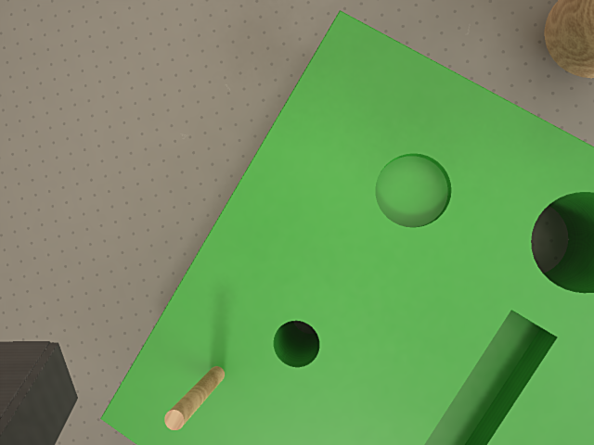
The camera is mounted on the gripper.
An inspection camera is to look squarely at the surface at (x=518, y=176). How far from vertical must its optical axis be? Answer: 0 degrees
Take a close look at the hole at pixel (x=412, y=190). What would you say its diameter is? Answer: 0.028 m
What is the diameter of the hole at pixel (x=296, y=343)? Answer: 0.018 m
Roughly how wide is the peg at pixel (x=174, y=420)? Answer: 0.006 m
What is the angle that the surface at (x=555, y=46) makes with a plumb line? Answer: 0 degrees
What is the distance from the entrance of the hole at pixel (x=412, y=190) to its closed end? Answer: 0.006 m
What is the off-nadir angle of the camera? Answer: 8 degrees
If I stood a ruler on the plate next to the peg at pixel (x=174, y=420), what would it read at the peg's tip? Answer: 0.042 m
